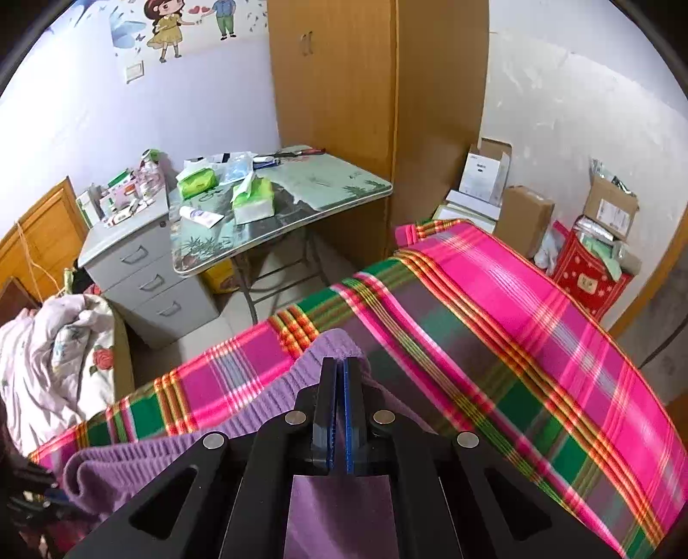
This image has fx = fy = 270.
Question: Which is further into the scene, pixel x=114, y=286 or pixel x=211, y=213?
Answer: pixel x=114, y=286

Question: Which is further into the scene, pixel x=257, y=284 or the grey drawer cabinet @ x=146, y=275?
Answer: pixel x=257, y=284

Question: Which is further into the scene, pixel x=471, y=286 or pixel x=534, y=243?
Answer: pixel x=534, y=243

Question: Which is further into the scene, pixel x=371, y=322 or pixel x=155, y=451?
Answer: pixel x=371, y=322

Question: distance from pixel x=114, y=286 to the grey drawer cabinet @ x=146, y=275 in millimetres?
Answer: around 144 millimeters

